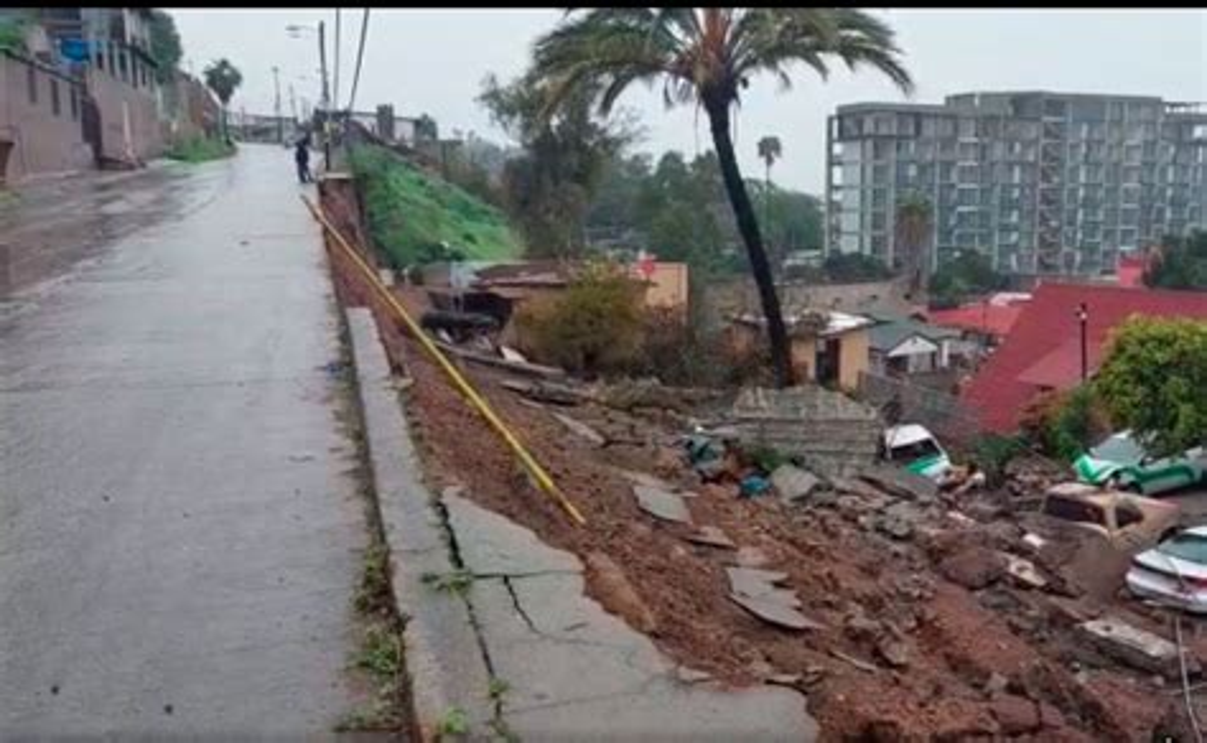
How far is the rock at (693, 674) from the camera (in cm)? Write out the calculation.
Opposite edges: (676, 673), (714, 680)
Physical size ~ 11.8 cm
Size in the image = sqrt((714 - 676)**2 + (680 - 673)**2) = 39 px
Focal length ~ 1220 px
Distance from the camera = focal length * physical size / size in the image = 1220 * 11.8 / 39 = 369.1 cm
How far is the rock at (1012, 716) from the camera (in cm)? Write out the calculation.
Opposite edges: (991, 711), (1039, 711)
Physical size ~ 16.5 cm
Size in the image = 1039 - 991 = 48 px
Distance from the camera = focal length * physical size / size in the image = 1220 * 16.5 / 48 = 419.4 cm
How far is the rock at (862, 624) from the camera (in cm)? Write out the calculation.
Opposite edges: (850, 609), (883, 634)
Physical size ~ 17.5 cm
Size in the image = sqrt((883 - 850)**2 + (634 - 609)**2) = 41 px
Distance from the camera = focal length * physical size / size in the image = 1220 * 17.5 / 41 = 520.7 cm
